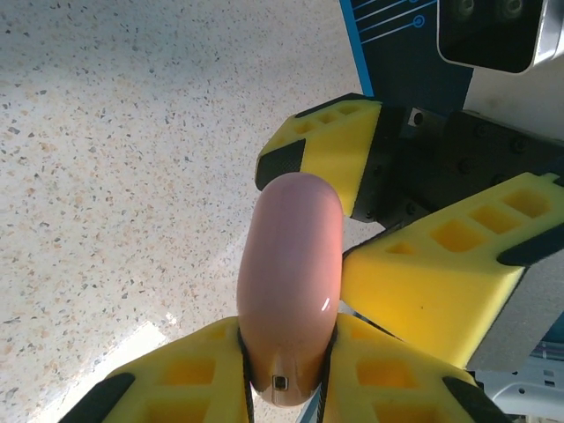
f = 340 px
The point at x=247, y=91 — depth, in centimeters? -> 33 cm.
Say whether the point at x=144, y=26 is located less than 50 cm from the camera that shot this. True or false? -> True.
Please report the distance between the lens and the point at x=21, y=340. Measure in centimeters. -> 18 cm.
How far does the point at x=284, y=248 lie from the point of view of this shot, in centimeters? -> 7 cm.
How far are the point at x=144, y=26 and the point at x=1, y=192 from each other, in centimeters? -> 15 cm.
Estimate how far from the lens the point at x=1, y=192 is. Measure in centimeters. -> 17 cm.
